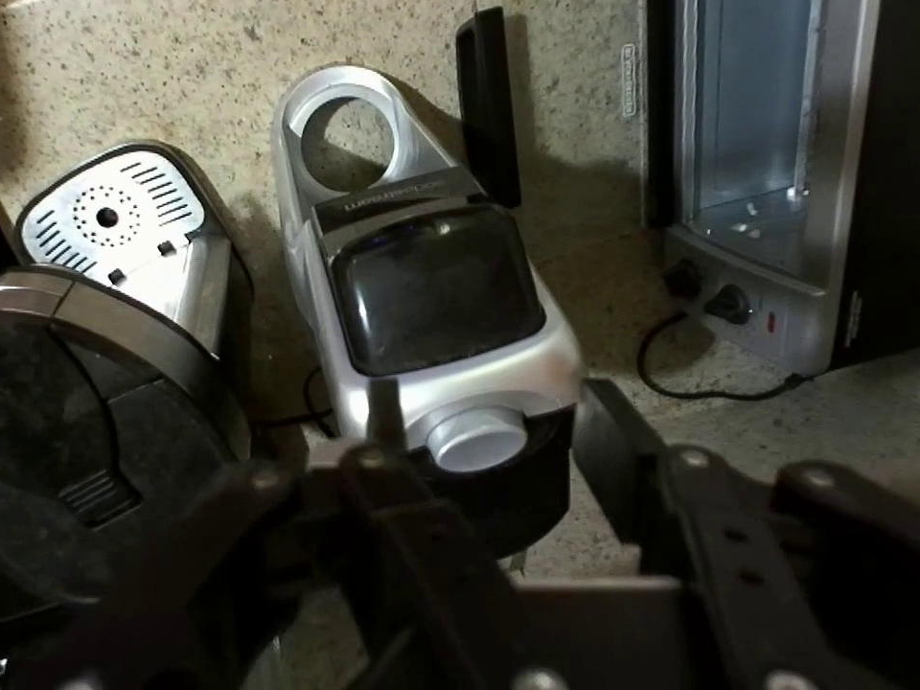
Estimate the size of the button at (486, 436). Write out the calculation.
Real size ~ 3.8 cm
Edge pixels: (430, 451), (523, 427)
Size in pixels = sqrt((523 - 430)**2 + (451 - 427)**2) = 96 px
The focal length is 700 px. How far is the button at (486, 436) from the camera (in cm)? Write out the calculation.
Depth = focal length * real size / size in pixels = 700 * 3.8 / 96 = 27.7 cm
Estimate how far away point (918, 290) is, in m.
0.546
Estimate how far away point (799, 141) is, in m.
0.635
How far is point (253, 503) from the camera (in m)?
0.111
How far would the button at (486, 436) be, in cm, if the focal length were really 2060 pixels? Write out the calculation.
Depth = focal length * real size / size in pixels = 2060 * 3.8 / 96 = 81.5 cm
